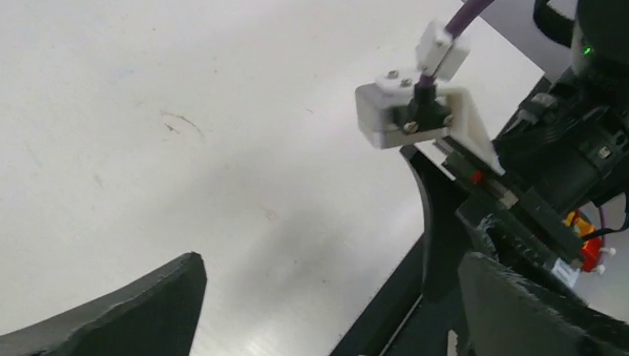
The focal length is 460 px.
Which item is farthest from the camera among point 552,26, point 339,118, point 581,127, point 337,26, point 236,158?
point 337,26

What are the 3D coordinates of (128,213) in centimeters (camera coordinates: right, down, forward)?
(-14.5, 2.8, 36.1)

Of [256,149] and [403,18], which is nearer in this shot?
[256,149]

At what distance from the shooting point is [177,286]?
0.124 meters

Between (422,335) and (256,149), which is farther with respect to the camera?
(256,149)

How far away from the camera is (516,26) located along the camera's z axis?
707mm

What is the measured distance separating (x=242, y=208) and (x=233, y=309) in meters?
0.089

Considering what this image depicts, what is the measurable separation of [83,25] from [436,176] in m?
0.361

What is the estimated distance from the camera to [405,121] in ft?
0.704

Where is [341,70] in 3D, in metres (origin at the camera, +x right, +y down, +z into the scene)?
(0.032, -0.122, 0.528)

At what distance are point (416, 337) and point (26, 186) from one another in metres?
0.332

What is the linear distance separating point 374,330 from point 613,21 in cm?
28.3

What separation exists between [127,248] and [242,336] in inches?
4.28

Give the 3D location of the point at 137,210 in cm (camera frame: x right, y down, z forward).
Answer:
(-14.0, 2.6, 36.5)

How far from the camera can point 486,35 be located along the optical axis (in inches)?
26.68

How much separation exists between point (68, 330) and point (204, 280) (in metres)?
0.067

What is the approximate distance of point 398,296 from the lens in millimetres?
399

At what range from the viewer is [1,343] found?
77 mm

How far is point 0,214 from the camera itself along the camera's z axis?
0.332 meters

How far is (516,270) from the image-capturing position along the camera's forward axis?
0.759 ft

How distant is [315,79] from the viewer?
50.8 centimetres

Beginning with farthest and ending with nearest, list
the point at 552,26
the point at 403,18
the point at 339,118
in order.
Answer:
the point at 403,18
the point at 339,118
the point at 552,26

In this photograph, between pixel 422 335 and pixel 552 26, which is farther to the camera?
pixel 422 335
